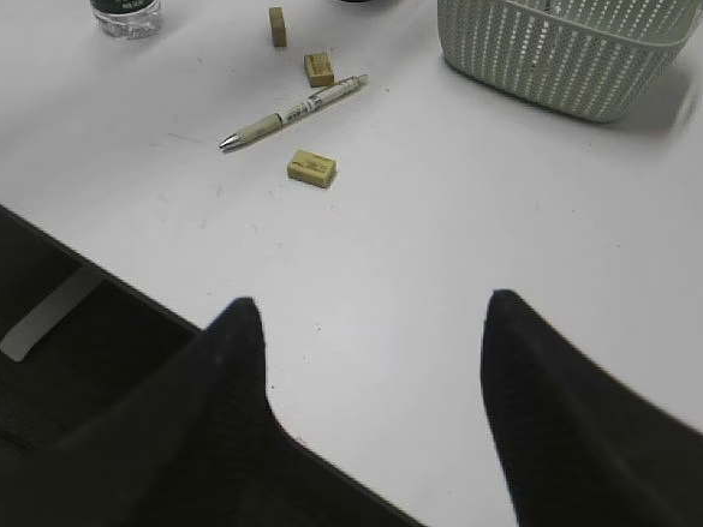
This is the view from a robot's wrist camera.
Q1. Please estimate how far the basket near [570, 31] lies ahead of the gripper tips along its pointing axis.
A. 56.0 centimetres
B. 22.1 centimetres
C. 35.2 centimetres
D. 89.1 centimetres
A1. C

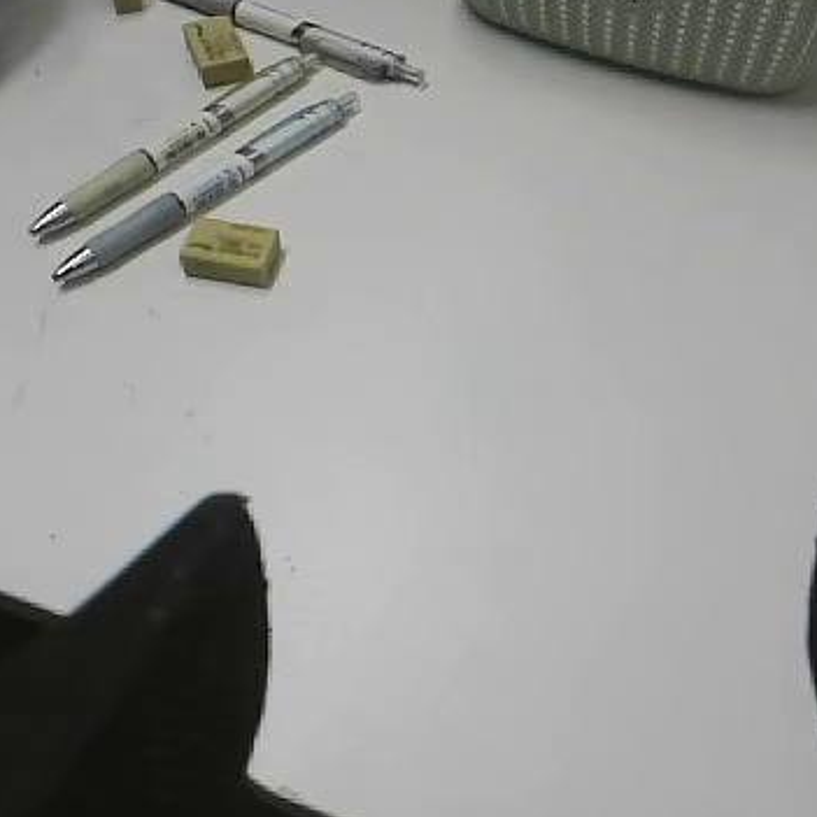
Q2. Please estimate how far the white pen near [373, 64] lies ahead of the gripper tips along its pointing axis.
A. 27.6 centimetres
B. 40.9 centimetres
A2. B

